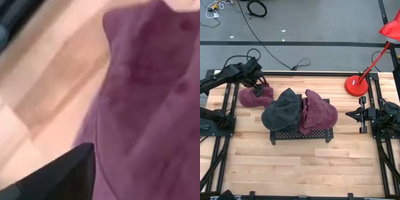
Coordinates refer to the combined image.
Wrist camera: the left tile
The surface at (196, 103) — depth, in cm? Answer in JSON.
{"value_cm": 17.0}
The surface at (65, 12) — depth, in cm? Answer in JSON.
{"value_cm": 24.4}
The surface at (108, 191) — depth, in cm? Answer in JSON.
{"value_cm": 19.0}
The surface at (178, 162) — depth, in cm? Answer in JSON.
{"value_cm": 17.1}
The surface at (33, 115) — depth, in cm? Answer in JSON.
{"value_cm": 25.6}
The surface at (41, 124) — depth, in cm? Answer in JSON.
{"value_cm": 25.4}
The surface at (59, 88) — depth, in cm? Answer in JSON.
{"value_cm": 24.9}
